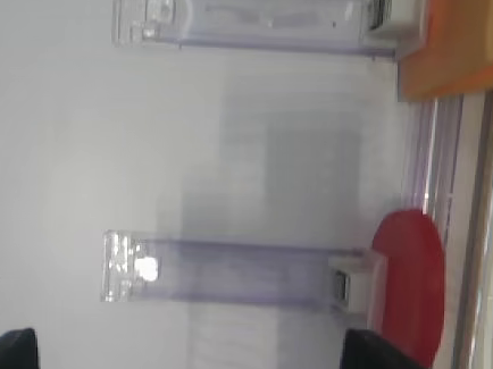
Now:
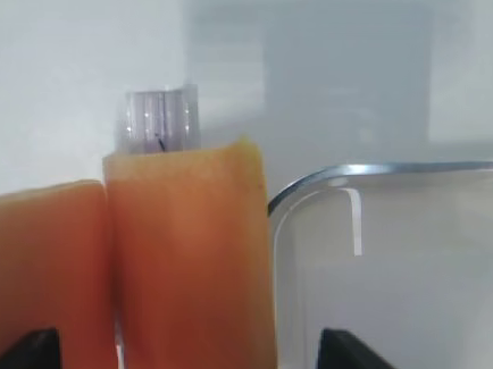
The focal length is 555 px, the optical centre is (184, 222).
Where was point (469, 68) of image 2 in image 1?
out of view
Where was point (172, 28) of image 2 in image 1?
out of view
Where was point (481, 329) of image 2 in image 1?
out of view
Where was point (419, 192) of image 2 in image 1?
out of view
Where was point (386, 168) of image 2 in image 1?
out of view
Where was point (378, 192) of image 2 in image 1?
out of view
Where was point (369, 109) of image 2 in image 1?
out of view
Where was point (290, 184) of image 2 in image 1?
out of view
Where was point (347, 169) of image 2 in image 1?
out of view
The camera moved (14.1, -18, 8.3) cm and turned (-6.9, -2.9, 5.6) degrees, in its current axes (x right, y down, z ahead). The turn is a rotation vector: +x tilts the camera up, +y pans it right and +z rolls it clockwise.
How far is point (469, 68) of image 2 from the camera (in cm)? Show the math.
Same point in image 1: out of view, so can't triangulate
Estimated depth ≈ 17.8 cm
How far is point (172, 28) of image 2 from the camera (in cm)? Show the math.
Same point in image 1: out of view, so can't triangulate
Estimated depth ≈ 18.3 cm
